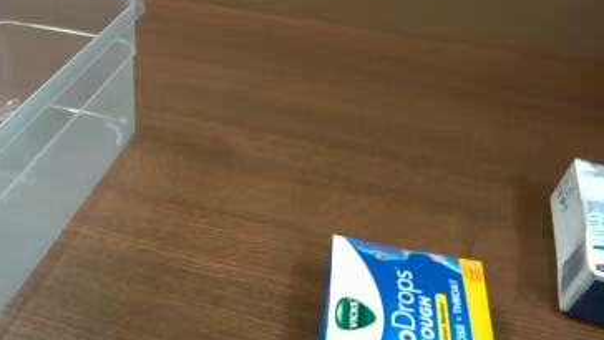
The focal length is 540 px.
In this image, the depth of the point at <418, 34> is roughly 60.4 cm.
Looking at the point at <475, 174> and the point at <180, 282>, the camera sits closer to the point at <180, 282>.
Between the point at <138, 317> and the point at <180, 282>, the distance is 3.2 cm.
